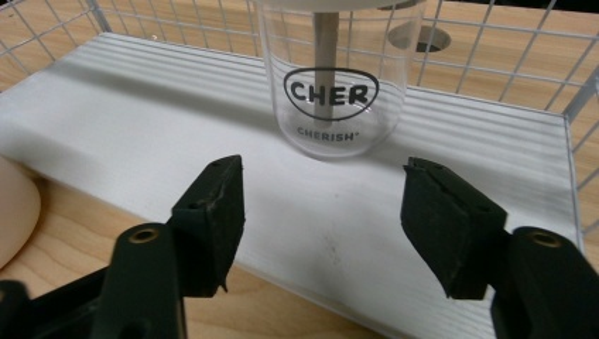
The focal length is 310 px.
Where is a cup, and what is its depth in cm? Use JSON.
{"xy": [339, 43], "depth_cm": 11.0}
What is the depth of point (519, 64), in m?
0.173
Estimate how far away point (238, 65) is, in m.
0.242
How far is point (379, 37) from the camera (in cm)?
11.0
